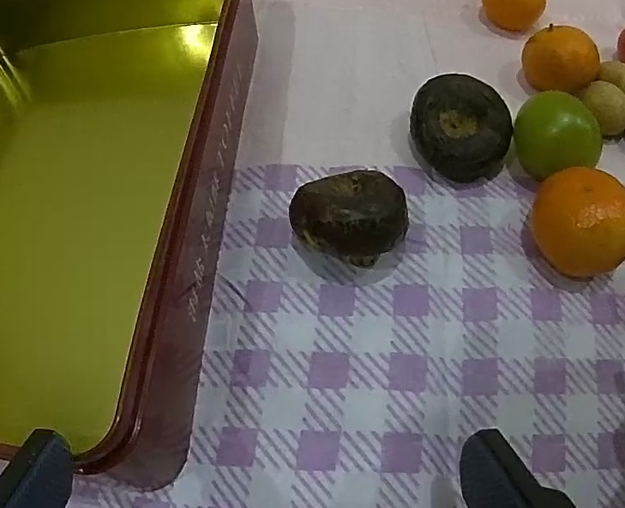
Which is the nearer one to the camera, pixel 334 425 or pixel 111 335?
pixel 334 425

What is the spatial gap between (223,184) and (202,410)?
84 millimetres

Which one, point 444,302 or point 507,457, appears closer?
point 507,457

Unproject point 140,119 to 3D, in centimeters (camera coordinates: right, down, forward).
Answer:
(-8.0, -6.5, 23.6)

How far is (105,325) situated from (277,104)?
0.405ft

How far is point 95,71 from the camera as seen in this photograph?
0.258 meters

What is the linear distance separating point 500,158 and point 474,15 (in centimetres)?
12.1

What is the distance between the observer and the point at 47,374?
175mm

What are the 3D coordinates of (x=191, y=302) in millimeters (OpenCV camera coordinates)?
(-37, 15, 160)

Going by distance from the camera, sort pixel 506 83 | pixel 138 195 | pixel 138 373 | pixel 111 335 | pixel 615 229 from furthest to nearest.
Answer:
pixel 506 83 → pixel 138 195 → pixel 111 335 → pixel 615 229 → pixel 138 373

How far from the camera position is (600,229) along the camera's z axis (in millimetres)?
162

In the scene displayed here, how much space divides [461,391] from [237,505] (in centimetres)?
8.1

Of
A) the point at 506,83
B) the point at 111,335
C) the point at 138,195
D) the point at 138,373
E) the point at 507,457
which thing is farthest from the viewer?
the point at 506,83

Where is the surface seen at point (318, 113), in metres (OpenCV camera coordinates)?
(0.003, -0.063, 0.231)

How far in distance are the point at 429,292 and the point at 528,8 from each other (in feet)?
0.563

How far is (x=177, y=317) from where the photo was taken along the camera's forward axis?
0.144m

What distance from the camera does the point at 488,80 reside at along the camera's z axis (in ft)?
0.787

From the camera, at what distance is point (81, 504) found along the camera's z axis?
15.1cm

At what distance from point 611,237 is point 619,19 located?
0.196 meters

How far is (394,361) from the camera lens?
0.562 ft

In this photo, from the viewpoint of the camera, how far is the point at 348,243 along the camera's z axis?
0.170m

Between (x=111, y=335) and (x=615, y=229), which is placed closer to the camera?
(x=615, y=229)

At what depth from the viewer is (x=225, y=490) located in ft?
0.501
